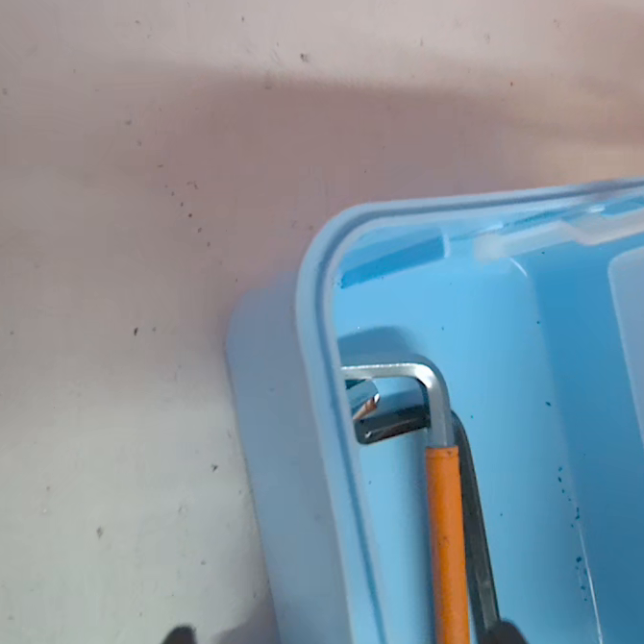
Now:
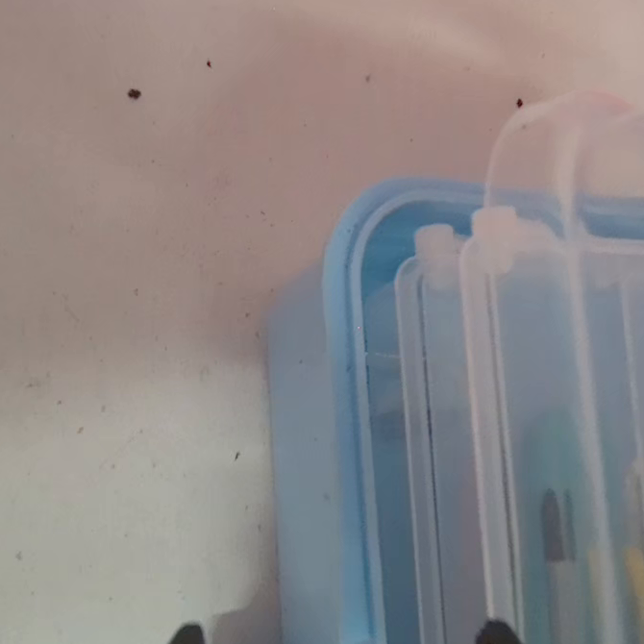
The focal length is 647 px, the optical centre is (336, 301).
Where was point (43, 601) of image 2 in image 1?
out of view
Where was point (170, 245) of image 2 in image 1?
[43, 47]
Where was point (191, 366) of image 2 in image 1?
[74, 169]
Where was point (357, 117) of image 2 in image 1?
out of view
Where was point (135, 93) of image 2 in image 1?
out of view
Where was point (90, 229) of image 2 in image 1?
out of view
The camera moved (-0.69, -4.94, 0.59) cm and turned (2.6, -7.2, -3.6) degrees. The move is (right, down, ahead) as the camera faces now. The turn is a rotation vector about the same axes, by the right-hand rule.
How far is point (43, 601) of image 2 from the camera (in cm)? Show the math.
Match in image 1: out of view, so can't triangulate
Depth ≈ 16.9 cm
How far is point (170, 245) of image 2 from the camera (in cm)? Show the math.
Match in image 1: (43, 47)
Lens distortion: small, but non-square pixels can throw off triangulation
Depth ≈ 19.5 cm
